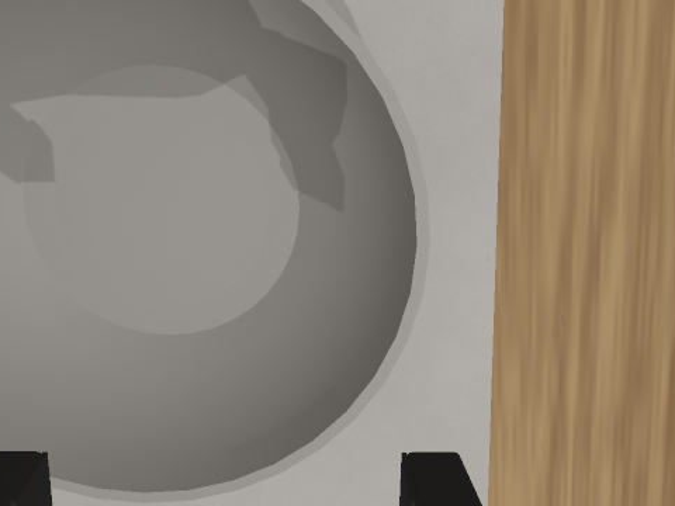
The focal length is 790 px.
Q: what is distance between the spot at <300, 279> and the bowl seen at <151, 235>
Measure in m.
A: 0.042
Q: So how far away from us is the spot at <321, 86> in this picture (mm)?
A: 189
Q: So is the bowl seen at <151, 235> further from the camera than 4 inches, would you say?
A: yes
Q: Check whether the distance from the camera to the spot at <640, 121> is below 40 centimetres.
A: yes
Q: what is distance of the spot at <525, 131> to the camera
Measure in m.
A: 0.211
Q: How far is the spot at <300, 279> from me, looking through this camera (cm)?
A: 21.6
